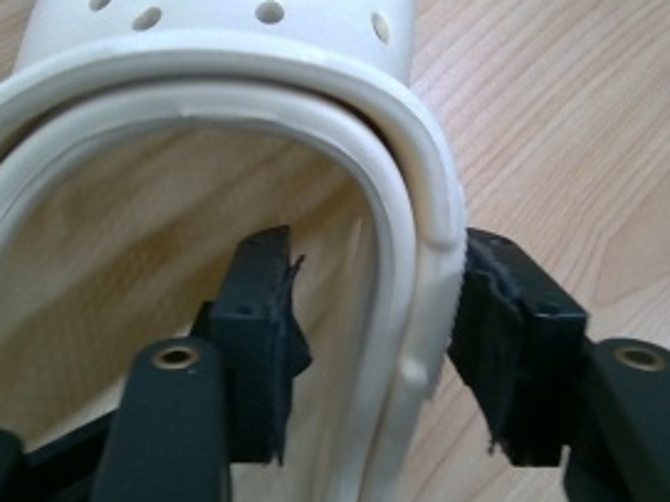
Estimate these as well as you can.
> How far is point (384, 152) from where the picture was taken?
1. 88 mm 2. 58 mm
1.
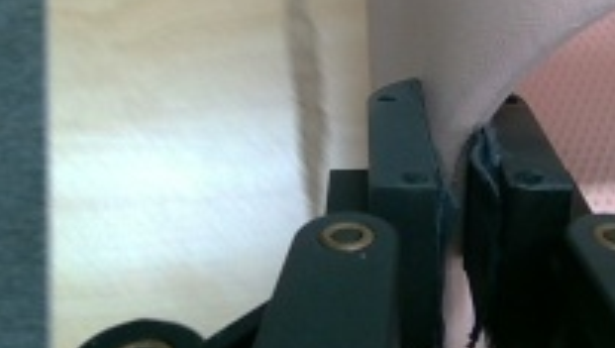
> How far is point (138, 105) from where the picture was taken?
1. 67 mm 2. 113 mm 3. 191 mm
3.
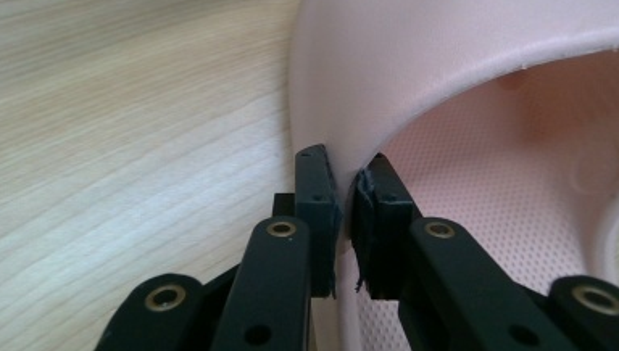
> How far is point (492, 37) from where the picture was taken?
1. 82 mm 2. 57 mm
1.
